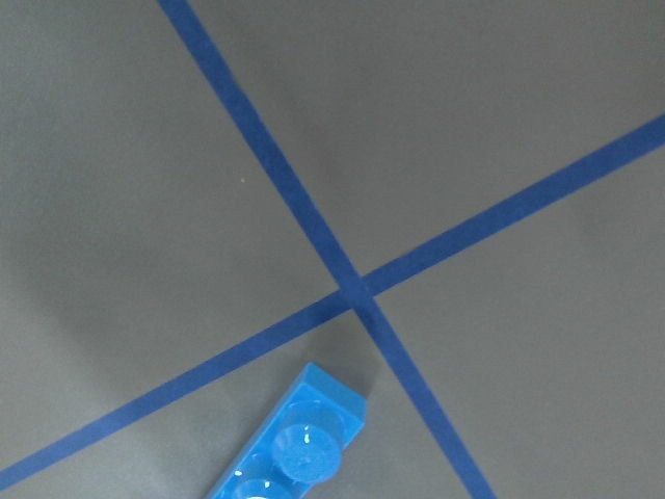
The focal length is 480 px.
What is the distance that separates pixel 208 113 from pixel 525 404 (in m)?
0.178

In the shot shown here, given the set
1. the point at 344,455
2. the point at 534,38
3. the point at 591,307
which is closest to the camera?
the point at 534,38

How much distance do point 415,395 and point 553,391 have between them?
57 mm

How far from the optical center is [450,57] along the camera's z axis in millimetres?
173

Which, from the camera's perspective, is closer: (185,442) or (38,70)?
(38,70)

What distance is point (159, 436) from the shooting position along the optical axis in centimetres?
23.6

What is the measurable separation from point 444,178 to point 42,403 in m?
0.222

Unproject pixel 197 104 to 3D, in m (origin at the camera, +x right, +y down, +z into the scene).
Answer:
(-0.053, -0.058, 0.189)

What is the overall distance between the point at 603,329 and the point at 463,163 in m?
0.087

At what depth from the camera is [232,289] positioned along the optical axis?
0.687 feet

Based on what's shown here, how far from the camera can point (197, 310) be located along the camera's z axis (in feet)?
0.703

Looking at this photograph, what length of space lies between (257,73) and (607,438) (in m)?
0.208

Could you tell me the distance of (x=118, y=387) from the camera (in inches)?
9.12

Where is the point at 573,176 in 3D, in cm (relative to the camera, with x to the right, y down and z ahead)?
(8.9, -2.8, 17.9)

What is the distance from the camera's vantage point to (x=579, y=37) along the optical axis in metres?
0.166

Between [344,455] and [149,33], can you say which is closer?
[149,33]

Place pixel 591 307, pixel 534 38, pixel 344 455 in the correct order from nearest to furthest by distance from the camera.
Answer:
1. pixel 534 38
2. pixel 591 307
3. pixel 344 455

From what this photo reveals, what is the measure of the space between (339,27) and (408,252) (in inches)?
3.48

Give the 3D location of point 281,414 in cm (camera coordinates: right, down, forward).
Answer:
(-2.2, 6.8, 20.2)

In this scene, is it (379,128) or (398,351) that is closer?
(379,128)

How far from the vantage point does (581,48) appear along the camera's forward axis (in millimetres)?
167

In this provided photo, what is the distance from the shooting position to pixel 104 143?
7.81 inches

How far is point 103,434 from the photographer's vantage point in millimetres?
240
